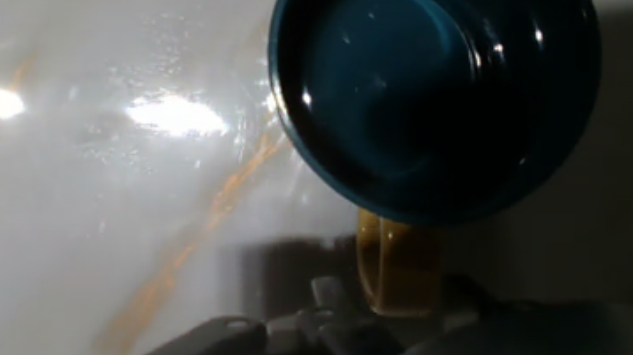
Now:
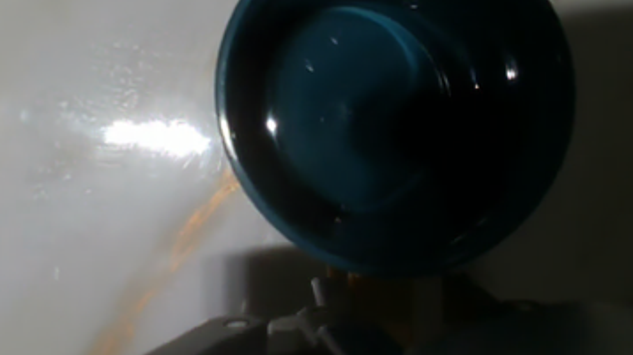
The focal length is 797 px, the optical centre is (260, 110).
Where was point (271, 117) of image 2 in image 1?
[307, 85]
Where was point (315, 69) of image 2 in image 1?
[351, 42]
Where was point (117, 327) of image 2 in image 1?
[158, 280]
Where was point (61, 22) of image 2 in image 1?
out of view
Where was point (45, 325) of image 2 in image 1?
[90, 276]
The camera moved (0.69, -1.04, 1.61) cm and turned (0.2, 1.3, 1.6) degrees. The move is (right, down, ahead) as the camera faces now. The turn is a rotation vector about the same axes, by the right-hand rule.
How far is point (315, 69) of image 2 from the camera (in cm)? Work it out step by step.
Same point in image 1: (351, 42)
Lens distortion: small
Corrected for the turn = (351, 42) rotated by (-0.2, -1.3, -1.6) degrees = (331, 43)
Disparity in y = 43 - 69 = -26 px
Pixels from centre = 43 - 110 = -67 px
Depth = (focal length · move down - pixels from centre · move ahead) / disparity = (797 · (-1.04) - (-67) · 1.61) / (-26) = (-828.88 - (-107.87)) / (-26) = -721.01 / (-26) = 27.7 cm
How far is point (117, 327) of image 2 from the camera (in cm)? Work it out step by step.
Same point in image 1: (158, 280)
Lens distortion: small
Corrected for the turn = (158, 280) rotated by (-0.2, -1.3, -1.6) degrees = (144, 286)
Disparity in y = 286 - 327 = -41 px
Pixels from centre = 286 - 110 = 176 px
Depth = (focal length · move down - pixels from centre · move ahead) / disparity = (797 · (-1.04) - 176 · 1.61) / (-41) = (-828.88 - 283.36) / (-41) = -1112.24 / (-41) = 27.1 cm
